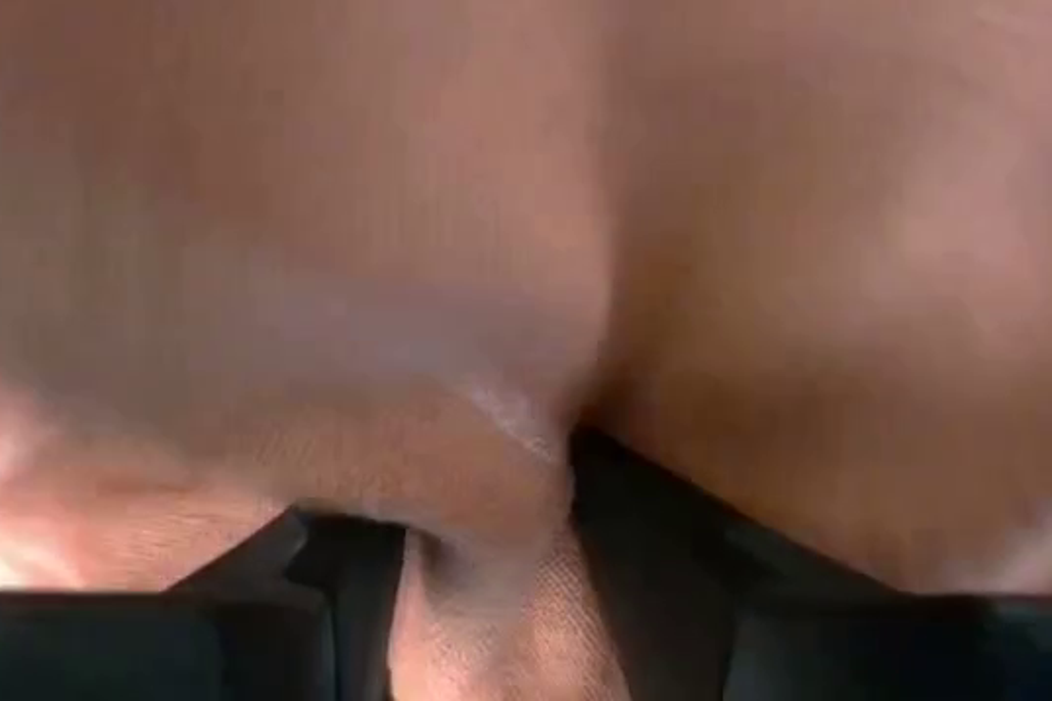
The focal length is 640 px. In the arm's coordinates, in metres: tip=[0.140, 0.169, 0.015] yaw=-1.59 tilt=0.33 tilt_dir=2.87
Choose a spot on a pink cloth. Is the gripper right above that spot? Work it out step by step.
Pink cloth: at (478, 525)
Where the gripper would land: (498, 457)
Error right in the image ≈ -0.003 m
Error up in the image ≈ -0.003 m
Image right, in the arm's axes = (cos(yaw), sin(yaw)) = (cos(-1.59), sin(-1.59)) = (-0.019, -1.000)
Image up, in the arm's axes = (-sin(yaw), cos(yaw)) = (1.000, -0.019)
Move = error right × image right + error up × image up = -0.003 × (-0.019, -1.000) + (-0.003) × (1.000, -0.019) = (-0.003, 0.003) m
New position = tip + move = (0.140, 0.169) + (-0.003, 0.003) = (0.137, 0.172) m
Distance to move = √((-0.003)² + 0.003²) = 0.004 m
Lined up (within 0.02 m)? 0.004 < 0.02, so yes
